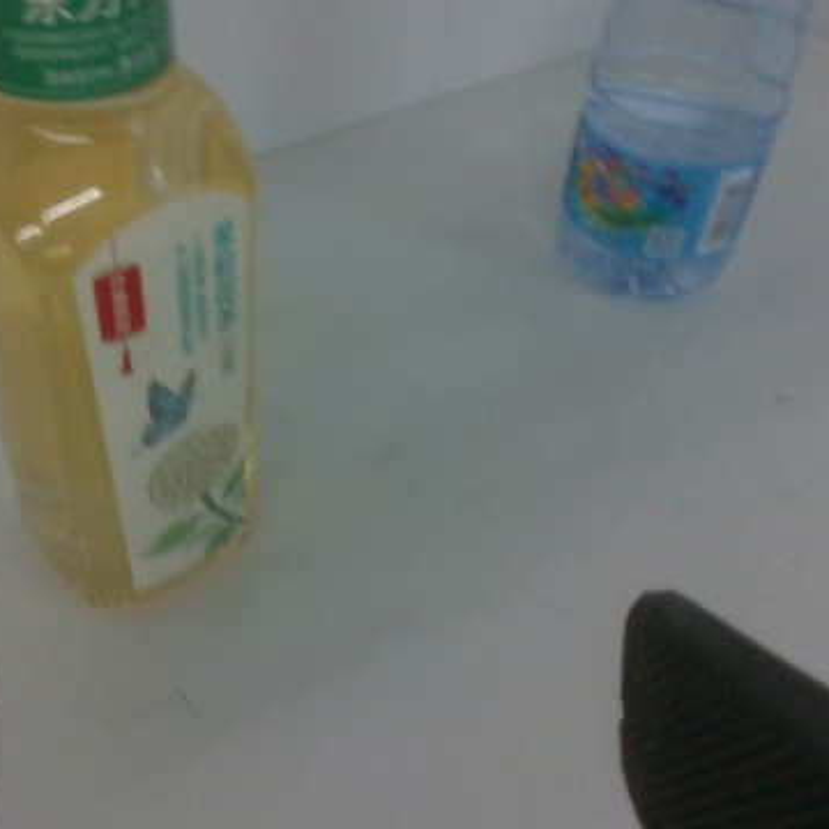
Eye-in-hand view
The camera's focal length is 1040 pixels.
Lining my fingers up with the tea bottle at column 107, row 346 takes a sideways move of 4.2 cm left.
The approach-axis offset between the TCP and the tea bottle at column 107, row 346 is 12.4 cm.
